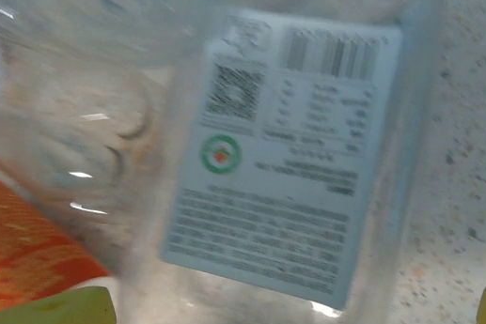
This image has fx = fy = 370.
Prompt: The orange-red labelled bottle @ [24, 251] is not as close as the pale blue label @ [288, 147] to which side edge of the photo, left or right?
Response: Right.

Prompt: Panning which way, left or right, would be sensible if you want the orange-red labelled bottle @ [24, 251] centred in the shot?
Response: Left.

